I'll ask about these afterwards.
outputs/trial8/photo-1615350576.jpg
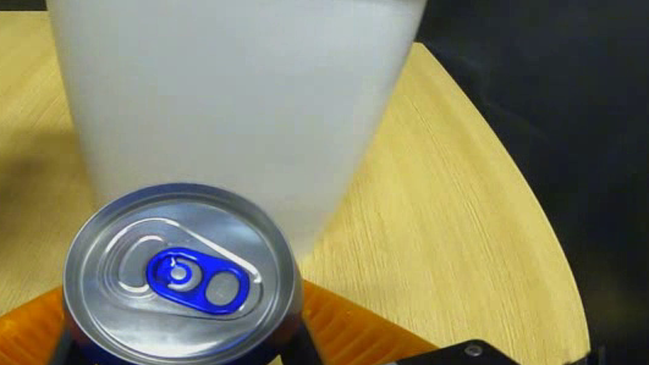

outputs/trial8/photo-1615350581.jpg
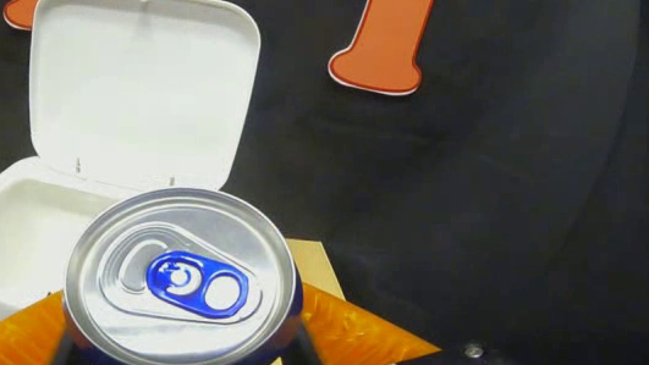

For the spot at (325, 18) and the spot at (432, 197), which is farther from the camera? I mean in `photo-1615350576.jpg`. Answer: the spot at (432, 197)
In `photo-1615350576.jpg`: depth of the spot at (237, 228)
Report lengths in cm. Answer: about 10 centimetres
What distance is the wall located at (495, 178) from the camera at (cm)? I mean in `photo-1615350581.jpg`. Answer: about 68 centimetres
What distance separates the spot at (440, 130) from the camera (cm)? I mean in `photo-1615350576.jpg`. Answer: about 51 centimetres
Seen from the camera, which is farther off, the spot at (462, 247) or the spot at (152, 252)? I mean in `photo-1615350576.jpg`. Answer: the spot at (462, 247)
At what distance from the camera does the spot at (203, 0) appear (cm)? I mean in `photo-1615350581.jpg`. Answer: about 23 centimetres
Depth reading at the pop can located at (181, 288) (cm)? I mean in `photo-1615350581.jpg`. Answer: about 9 centimetres
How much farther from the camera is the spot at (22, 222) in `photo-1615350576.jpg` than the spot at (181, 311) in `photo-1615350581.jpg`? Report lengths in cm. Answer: 17 centimetres
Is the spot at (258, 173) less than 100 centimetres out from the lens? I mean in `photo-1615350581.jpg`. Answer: yes
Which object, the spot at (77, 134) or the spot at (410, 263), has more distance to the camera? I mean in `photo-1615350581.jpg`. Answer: the spot at (410, 263)
